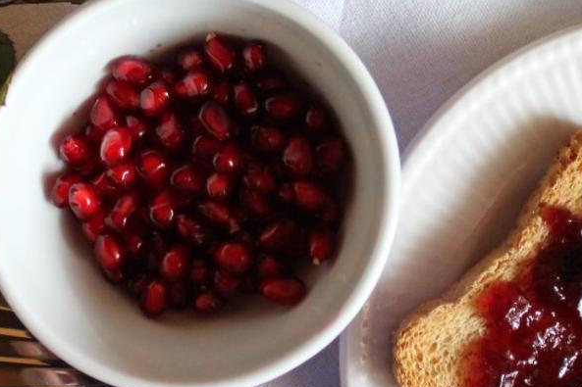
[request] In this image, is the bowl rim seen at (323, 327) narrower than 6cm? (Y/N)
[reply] N.
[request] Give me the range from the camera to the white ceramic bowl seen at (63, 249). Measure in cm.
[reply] Approximately 36.9cm.
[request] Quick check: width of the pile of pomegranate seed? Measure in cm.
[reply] Approximately 7.3cm.
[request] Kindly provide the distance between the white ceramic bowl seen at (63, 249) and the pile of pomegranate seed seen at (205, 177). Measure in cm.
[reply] Approximately 4.1cm.
